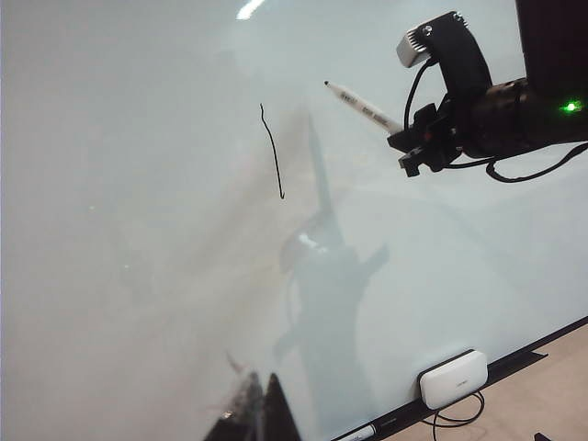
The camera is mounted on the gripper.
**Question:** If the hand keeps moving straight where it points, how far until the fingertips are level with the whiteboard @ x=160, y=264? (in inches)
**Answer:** 13.8 inches

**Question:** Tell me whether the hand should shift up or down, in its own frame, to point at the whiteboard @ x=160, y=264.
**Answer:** down

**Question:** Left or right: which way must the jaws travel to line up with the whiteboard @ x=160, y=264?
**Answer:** left

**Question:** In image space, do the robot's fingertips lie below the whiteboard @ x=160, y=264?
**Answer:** yes

